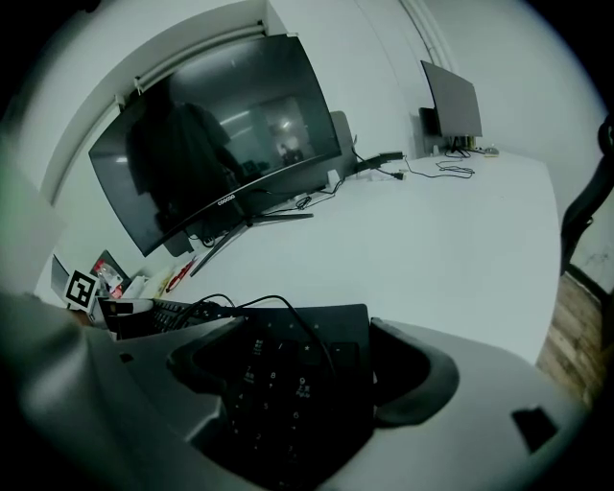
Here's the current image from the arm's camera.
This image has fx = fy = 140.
closest to cam between point (186, 288) and point (304, 281)? -> point (304, 281)
closest to cam between point (354, 236) and point (336, 226)? -> point (354, 236)
closest to cam between point (261, 130) and point (406, 224)? -> point (406, 224)
